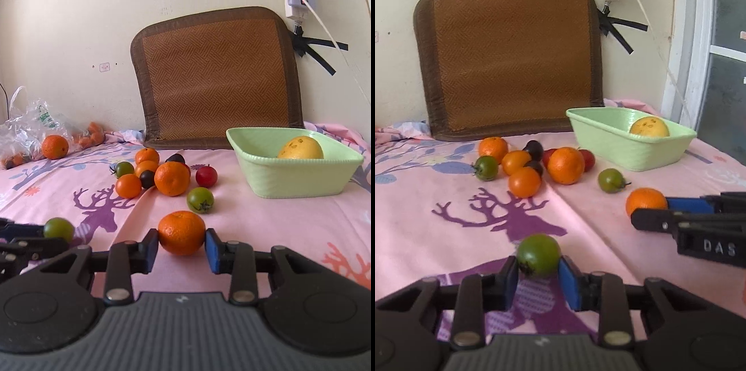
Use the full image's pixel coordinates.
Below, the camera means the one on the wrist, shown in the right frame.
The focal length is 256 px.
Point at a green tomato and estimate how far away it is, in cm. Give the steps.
Position in the image: (538, 254)
Edge pixels: (516, 256), (560, 256)
Size in the image = 560 - 516 = 44 px
Actual size: about 2.7 cm
Distance = focal length * actual size / size in the image = 256 * 2.7 / 44 = 15.7 cm
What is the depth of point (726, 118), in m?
0.510
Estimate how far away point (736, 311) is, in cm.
15.0
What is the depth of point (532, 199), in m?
0.257
